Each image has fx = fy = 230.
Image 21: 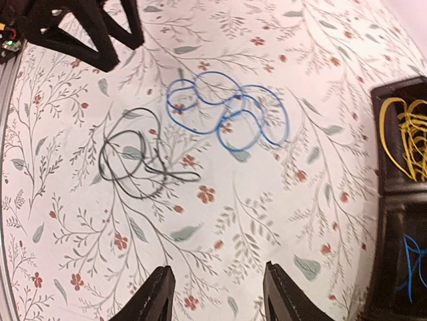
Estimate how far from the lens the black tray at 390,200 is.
16.5 cm.

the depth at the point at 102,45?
13.4 cm.

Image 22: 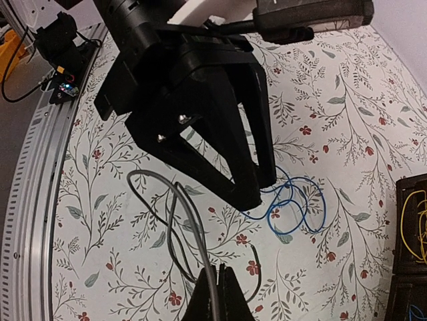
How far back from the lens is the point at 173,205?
27.2 cm.

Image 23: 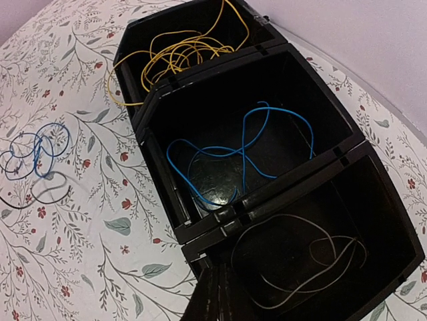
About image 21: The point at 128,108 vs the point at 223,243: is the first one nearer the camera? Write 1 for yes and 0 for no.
0

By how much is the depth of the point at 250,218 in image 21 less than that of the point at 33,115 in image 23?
8.2 cm.

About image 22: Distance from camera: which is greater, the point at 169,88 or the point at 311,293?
The point at 311,293.

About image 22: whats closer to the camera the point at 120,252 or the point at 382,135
The point at 120,252.

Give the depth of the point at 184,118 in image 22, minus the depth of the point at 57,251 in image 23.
-10.2 cm.

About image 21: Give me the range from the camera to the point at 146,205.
20.7 cm.

